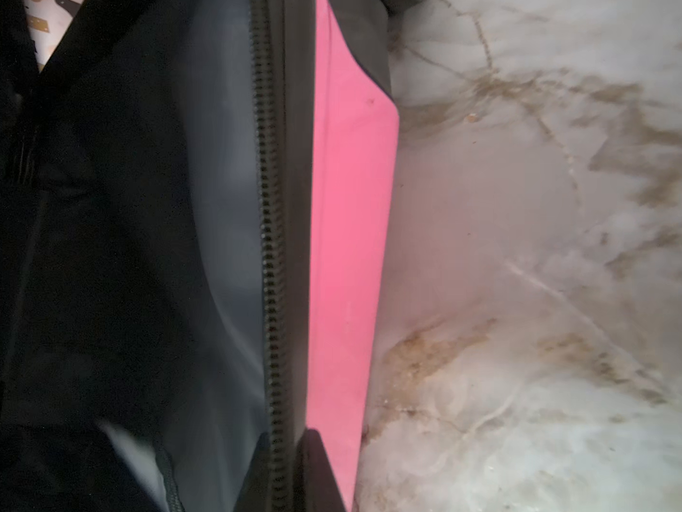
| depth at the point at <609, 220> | 139 mm |
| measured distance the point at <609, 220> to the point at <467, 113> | 72 mm |
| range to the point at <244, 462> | 163 mm |
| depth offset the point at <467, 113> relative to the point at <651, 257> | 39 mm |
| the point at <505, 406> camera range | 147 mm |
